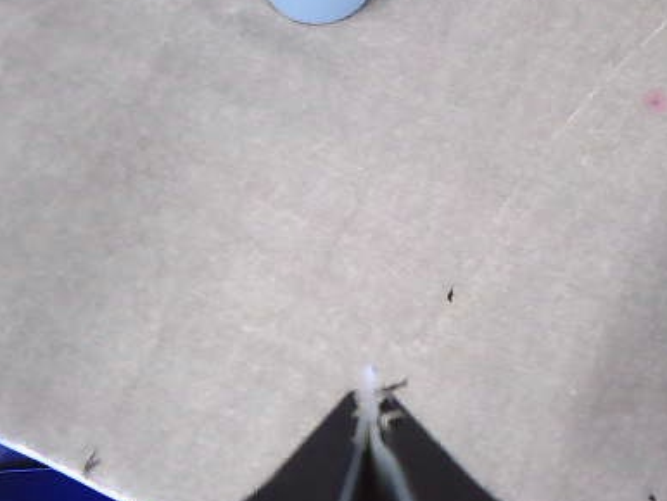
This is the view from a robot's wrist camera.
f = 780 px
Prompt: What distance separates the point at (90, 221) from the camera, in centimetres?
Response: roughly 35.7cm

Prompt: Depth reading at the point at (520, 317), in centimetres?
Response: roughly 33.1cm

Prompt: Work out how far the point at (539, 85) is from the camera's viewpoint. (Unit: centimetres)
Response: roughly 36.2cm

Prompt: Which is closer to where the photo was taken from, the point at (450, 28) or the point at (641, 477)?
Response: the point at (641, 477)

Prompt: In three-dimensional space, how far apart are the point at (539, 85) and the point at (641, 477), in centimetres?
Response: roughly 18.0cm

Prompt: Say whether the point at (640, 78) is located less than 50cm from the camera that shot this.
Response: yes

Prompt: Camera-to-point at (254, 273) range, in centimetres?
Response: roughly 34.5cm

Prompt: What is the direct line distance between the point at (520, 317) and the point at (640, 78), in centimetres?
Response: roughly 12.9cm

